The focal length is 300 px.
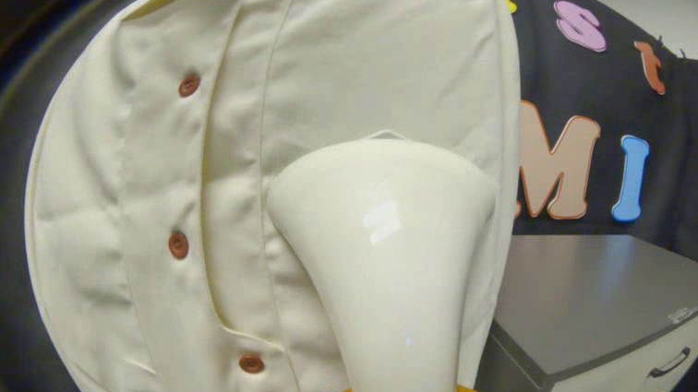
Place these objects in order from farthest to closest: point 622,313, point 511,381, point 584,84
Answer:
point 584,84, point 622,313, point 511,381

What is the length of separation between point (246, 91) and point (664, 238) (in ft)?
3.933

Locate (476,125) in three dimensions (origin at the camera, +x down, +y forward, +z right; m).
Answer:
(-0.048, 0.150, 0.067)

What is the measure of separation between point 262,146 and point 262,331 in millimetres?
108

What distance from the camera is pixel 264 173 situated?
142 millimetres

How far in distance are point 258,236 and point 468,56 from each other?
0.162 meters

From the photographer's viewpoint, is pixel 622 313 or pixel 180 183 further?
pixel 622 313

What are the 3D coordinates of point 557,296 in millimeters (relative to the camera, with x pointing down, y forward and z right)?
(105, 221, 200)

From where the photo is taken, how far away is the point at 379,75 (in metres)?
0.145

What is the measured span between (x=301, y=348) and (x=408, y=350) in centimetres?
7.7

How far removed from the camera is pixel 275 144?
142 millimetres

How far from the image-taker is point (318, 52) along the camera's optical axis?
0.465 ft

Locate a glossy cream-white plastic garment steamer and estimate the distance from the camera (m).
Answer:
[391, 286], 0.097 m

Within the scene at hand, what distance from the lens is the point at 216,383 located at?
131 mm

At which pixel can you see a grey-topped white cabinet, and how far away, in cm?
(609, 305), 18.6 cm

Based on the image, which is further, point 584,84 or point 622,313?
point 584,84

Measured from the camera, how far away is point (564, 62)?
50.8cm

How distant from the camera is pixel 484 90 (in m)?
0.151

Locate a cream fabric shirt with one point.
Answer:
(231, 174)

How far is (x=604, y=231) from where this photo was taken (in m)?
0.570
